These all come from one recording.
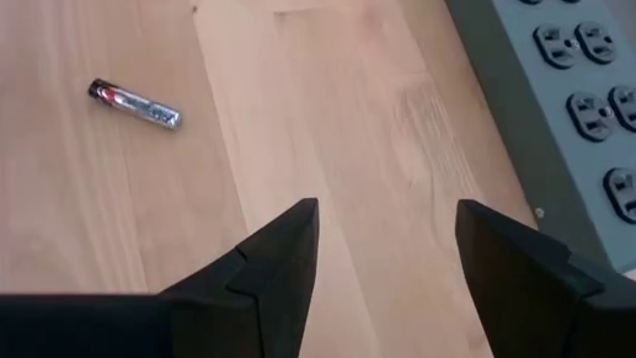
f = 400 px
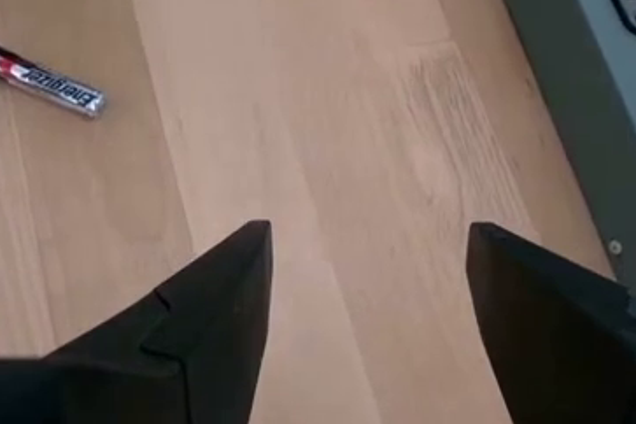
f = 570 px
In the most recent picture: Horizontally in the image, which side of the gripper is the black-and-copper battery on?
Left
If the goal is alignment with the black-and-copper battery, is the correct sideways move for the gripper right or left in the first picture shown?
Left
